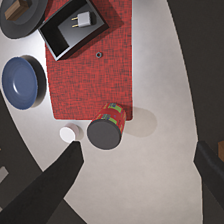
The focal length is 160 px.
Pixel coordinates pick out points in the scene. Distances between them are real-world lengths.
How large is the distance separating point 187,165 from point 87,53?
1.460 ft

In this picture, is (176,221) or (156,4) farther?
(176,221)

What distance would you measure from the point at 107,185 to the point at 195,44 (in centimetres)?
119.9

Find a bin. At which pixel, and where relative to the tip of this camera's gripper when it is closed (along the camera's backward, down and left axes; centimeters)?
[66,34], offset (-24.6, -22.6, 14.2)

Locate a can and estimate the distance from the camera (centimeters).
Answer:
(107,127), 30.8 centimeters

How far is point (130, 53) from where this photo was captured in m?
0.351

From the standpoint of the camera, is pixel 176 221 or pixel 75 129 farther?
pixel 176 221

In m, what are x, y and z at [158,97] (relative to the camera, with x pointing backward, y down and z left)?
(-0.377, -0.037, -0.115)

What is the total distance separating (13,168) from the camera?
6.836ft

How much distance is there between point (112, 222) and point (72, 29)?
0.794 metres

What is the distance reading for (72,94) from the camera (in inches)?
16.45

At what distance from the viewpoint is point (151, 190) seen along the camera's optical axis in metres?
0.501

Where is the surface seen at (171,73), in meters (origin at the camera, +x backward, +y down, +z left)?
(-0.349, -0.094, -0.141)

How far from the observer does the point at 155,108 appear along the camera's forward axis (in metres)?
0.388

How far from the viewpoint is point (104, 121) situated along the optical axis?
0.305 m

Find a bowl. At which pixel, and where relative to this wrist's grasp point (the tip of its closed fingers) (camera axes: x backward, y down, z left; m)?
(19,83), offset (-0.323, -0.118, 0.316)

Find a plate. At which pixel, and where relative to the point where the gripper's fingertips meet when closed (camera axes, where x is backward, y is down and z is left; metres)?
(23, 20), offset (-0.249, -0.293, 0.295)

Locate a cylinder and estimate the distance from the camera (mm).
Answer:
[69, 132], 429 mm

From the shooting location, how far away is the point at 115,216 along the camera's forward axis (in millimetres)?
602

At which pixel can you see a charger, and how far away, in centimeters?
[84,19], 32.0 centimeters

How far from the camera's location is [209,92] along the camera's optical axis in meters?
1.172

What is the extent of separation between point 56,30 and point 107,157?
393mm

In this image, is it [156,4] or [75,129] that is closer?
[156,4]
